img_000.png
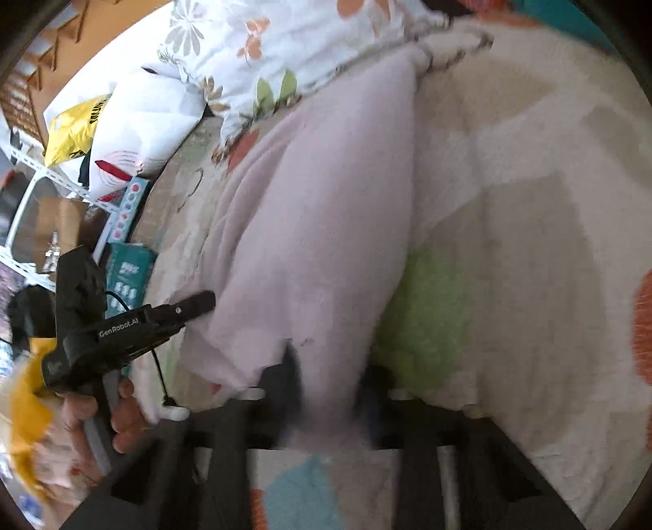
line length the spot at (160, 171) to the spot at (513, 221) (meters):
0.800
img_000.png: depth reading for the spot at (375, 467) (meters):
0.083
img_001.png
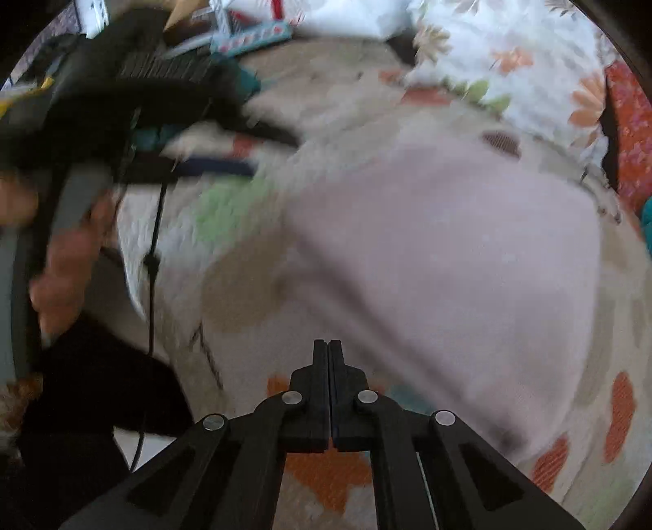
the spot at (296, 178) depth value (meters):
0.230
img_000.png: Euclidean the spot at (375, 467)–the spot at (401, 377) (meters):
0.042
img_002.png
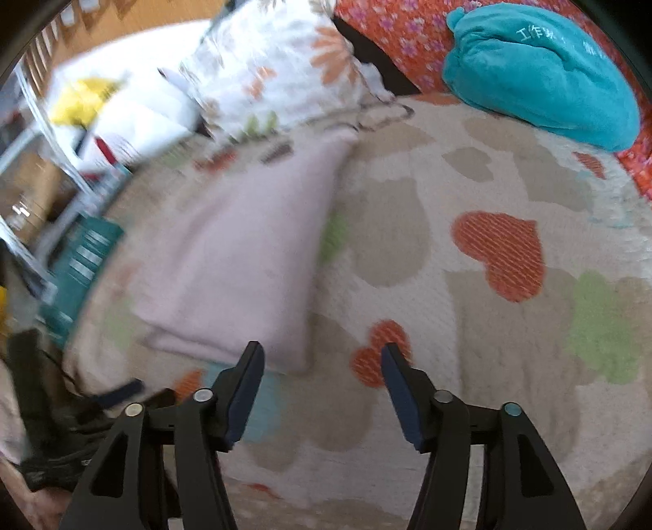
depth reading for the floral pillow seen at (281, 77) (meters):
0.351
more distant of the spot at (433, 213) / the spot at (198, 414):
spot at (433, 213)
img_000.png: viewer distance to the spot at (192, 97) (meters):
0.471
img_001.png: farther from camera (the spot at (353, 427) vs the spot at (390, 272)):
spot at (390, 272)
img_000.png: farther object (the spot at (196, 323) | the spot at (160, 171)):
spot at (160, 171)
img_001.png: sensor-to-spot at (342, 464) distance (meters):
0.113
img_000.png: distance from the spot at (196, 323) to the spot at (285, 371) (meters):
0.143
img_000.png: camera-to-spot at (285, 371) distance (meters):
0.093
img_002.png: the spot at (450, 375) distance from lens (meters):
0.121
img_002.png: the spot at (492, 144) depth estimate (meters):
0.216
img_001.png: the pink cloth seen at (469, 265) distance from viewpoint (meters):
0.124
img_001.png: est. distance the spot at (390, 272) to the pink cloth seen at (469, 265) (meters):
0.047
